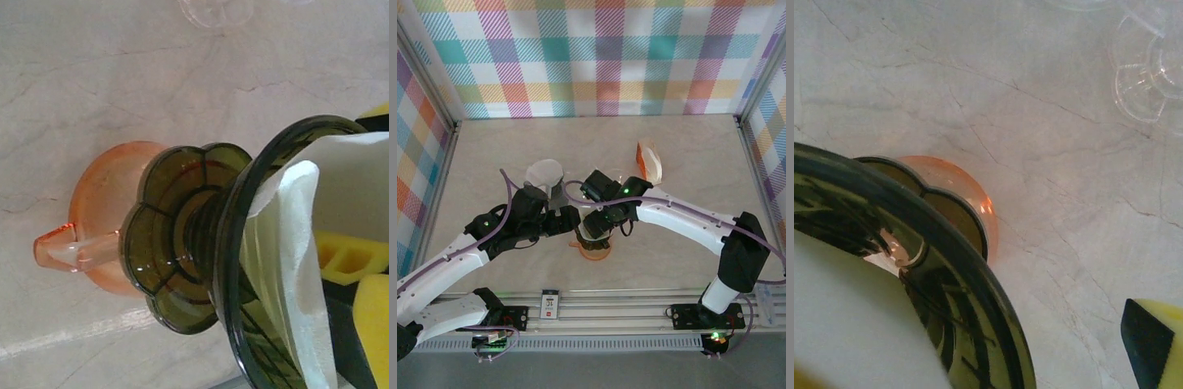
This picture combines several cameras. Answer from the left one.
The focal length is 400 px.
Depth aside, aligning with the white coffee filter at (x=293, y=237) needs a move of 34mm right and 5mm up.
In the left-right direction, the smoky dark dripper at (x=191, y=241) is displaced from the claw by 14mm right.
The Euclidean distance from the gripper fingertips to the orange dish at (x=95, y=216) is 176mm.
